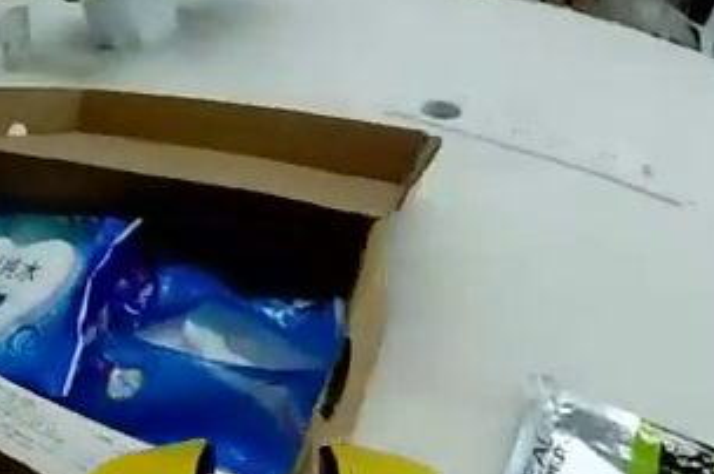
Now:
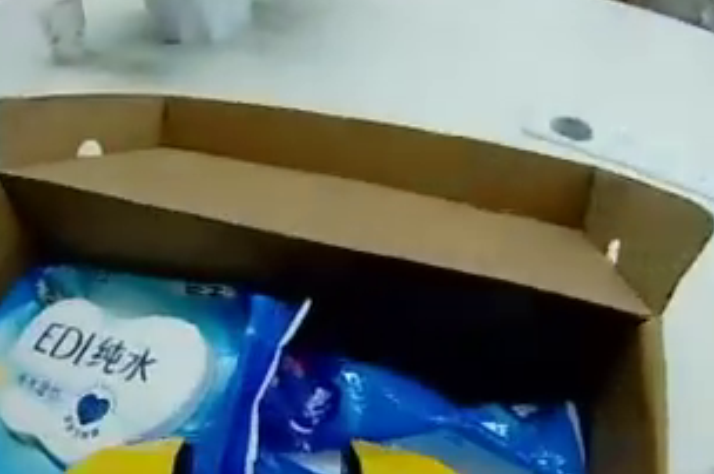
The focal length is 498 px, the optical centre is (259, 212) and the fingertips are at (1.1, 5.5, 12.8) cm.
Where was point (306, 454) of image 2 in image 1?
[137, 329]
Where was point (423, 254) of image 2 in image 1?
[235, 183]
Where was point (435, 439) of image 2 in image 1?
[209, 306]
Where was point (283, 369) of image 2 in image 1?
[127, 271]
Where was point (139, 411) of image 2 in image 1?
[24, 299]
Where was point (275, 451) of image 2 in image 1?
[116, 329]
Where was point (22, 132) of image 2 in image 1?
out of view
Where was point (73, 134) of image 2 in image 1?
[5, 118]
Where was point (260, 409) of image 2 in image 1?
[98, 291]
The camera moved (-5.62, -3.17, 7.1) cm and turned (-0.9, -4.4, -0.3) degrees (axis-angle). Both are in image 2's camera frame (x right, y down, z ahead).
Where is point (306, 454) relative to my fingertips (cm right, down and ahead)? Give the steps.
In image 1: (137, 329)
Lens distortion: too large to triangulate
Estimated depth ≈ 14.9 cm
Right of the camera ≈ 1.5 cm
Down from the camera ≈ 7.9 cm
From the fingertips = (right, down, depth) - fingertips = (1.5, 7.9, 14.9) - (1.1, 5.5, 12.8) = (0.4, 2.4, 2.1) cm
Between the fingers? no
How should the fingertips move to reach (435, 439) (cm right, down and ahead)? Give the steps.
In image 1: (209, 306)
Lens distortion: too large to triangulate
Estimated depth ≈ 13.7 cm
Right of the camera ≈ 5.5 cm
Down from the camera ≈ 7.1 cm
From the fingertips = (right, down, depth) - fingertips = (5.5, 7.1, 13.7) - (1.1, 5.5, 12.8) = (4.4, 1.6, 0.9) cm
Between the fingers? maybe
